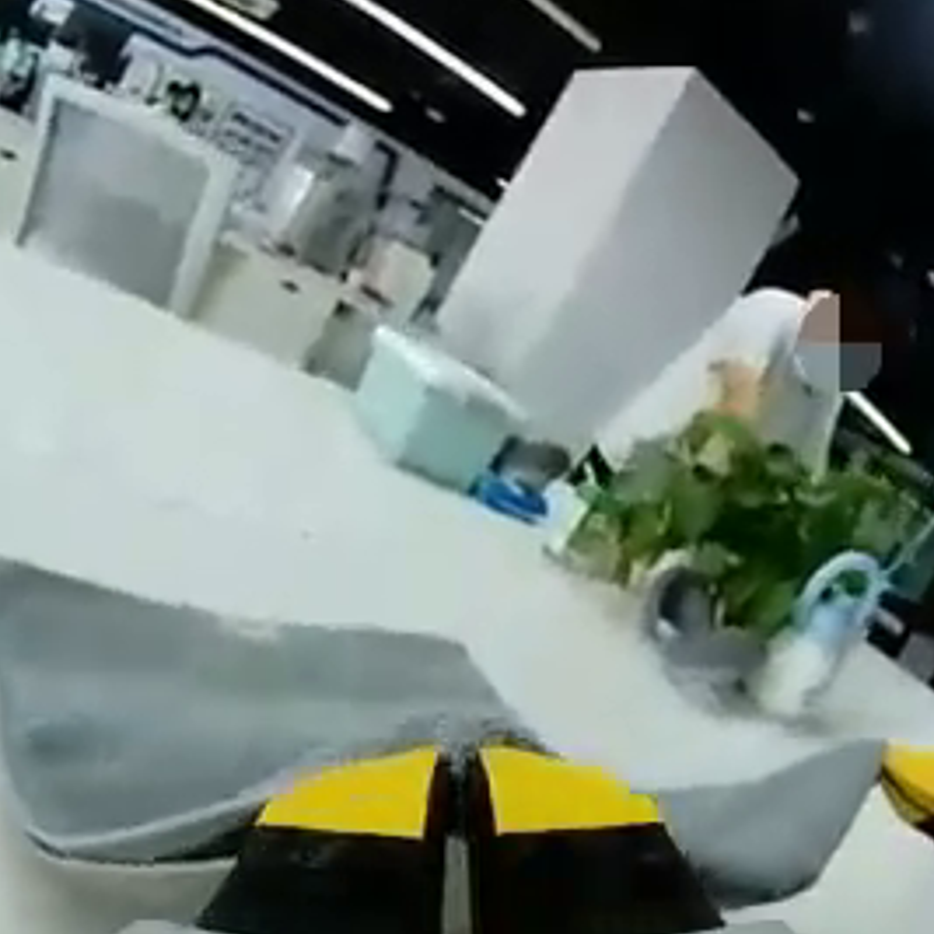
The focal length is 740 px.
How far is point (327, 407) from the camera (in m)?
1.029
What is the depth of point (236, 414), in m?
0.780
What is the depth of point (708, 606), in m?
0.815
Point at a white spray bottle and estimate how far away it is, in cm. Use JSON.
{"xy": [813, 631], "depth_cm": 76.3}
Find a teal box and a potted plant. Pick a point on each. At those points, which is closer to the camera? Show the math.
Teal box: at (435, 407), depth ≈ 94.7 cm
Potted plant: at (743, 515), depth ≈ 81.0 cm
Comparison: 81.0 < 94.7
Answer: potted plant
